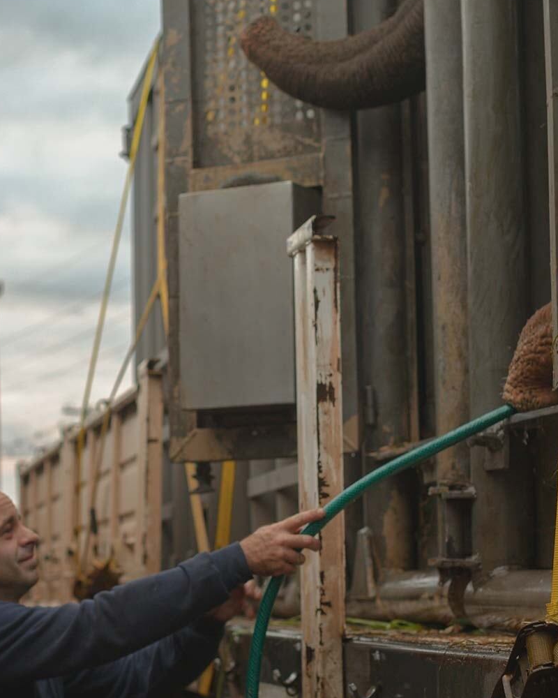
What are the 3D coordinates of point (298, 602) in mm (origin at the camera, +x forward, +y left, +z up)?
(4884, -65, -825)

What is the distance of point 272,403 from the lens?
15.4 ft

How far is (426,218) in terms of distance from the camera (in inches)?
178

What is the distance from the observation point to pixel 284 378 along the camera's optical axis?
4668mm

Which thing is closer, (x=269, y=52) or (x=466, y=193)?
(x=466, y=193)

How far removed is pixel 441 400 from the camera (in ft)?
12.6

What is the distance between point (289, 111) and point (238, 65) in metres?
0.30

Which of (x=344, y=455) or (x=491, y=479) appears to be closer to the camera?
(x=491, y=479)

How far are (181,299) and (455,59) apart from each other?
139cm

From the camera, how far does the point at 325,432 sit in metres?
3.28

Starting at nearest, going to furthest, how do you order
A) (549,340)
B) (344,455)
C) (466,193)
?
(549,340)
(466,193)
(344,455)

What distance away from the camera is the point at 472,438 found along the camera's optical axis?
3.52 metres

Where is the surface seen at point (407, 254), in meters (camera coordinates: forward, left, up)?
(4.53, -0.39, 0.29)

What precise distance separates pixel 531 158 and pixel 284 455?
5.51ft

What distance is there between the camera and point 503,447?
338 centimetres

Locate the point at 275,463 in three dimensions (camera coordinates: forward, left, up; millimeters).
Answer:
(5624, 12, -430)

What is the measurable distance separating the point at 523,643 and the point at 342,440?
1.14 meters

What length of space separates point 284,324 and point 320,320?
1.33 metres

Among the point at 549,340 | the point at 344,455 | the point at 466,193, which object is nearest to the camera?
the point at 549,340

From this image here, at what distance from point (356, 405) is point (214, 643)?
0.94m

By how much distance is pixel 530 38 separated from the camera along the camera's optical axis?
3.64 m

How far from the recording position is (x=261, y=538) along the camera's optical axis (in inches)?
125
